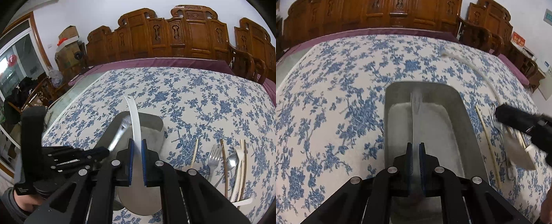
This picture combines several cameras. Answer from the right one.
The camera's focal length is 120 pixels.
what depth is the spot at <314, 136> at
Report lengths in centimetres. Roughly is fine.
Close to 16 centimetres.

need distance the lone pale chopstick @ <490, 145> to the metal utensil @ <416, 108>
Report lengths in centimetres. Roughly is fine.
Estimated: 17 centimetres.

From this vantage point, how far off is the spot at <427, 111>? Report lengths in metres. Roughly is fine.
About 0.23 metres.

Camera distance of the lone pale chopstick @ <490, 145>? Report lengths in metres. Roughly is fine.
The lone pale chopstick @ <490, 145> sits about 0.20 metres away.

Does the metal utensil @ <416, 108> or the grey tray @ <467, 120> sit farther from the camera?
It's the metal utensil.

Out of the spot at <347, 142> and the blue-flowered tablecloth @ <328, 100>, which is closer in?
the spot at <347, 142>

